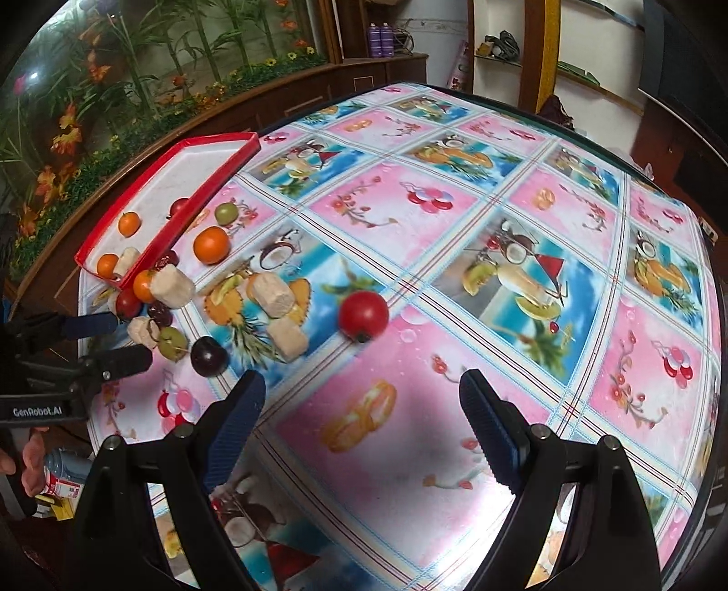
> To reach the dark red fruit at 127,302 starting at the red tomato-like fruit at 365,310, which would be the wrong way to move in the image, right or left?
right
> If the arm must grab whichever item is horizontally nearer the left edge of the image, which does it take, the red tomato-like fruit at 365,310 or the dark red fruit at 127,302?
the dark red fruit
